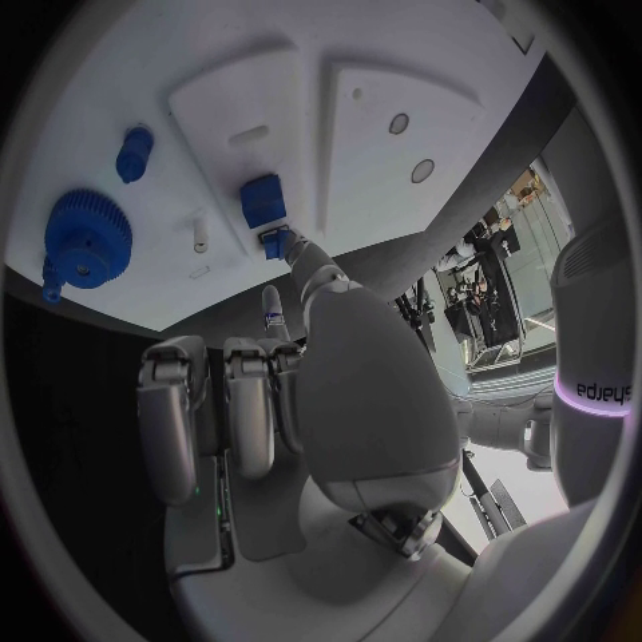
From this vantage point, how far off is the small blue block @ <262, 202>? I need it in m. 0.079 meters
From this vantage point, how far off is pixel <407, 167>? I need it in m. 0.104 meters
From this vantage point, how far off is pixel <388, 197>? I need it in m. 0.131 meters
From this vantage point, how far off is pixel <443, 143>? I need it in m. 0.086 meters
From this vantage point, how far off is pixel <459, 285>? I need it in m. 2.429 meters
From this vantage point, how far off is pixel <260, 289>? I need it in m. 0.215 meters
